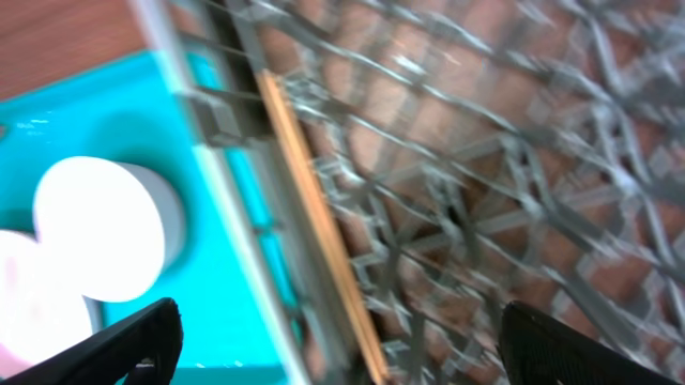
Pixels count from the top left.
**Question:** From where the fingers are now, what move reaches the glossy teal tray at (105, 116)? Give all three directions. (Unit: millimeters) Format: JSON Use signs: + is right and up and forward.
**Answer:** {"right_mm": -214, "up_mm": 4, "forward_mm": 239}

